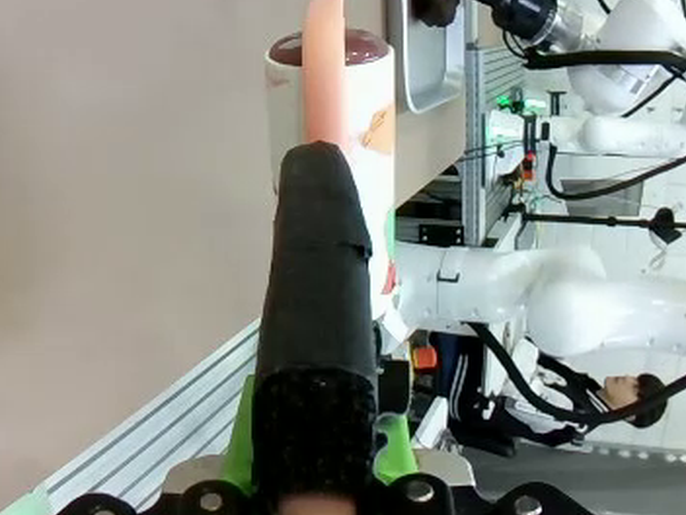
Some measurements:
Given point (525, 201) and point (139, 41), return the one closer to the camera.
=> Point (139, 41).
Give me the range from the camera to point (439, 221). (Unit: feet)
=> 7.8 ft.
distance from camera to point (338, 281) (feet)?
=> Close to 0.4 ft.
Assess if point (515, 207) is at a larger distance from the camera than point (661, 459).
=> no
